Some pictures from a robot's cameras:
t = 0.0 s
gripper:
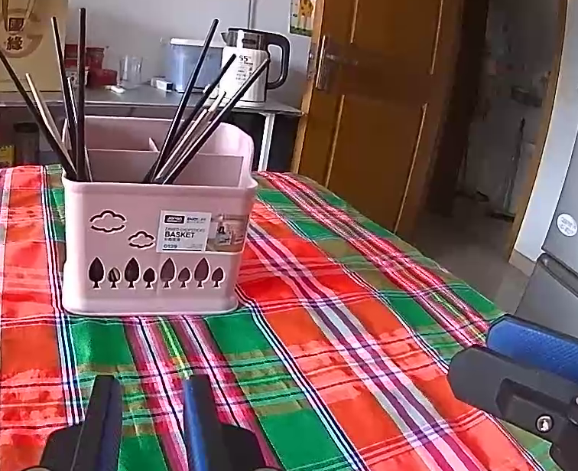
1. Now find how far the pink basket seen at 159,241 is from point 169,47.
132.2 centimetres
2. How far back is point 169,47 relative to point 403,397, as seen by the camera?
113.0 centimetres
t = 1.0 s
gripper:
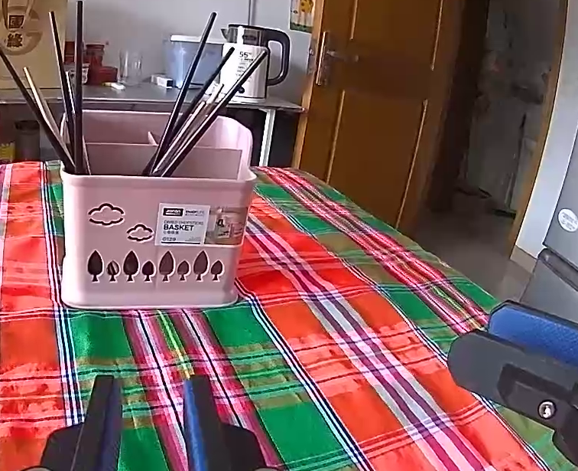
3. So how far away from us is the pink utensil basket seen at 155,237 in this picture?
34.1 centimetres
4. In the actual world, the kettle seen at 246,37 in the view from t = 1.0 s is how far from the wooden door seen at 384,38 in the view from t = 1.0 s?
57.0 centimetres
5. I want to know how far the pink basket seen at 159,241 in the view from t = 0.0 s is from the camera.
34.2 centimetres
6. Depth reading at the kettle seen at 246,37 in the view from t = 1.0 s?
132.0 centimetres
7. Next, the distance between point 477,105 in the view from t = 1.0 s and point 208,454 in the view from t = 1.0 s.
380.0 centimetres
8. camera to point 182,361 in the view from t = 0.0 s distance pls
31.3 centimetres
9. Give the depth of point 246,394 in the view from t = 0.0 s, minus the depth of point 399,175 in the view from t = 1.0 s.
-165.4 centimetres
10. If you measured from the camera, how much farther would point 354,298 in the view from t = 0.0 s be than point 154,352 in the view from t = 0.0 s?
13.2 centimetres
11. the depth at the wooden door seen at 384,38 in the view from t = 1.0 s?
159.7 centimetres
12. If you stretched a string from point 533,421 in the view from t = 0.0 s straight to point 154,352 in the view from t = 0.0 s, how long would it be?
26.2 centimetres
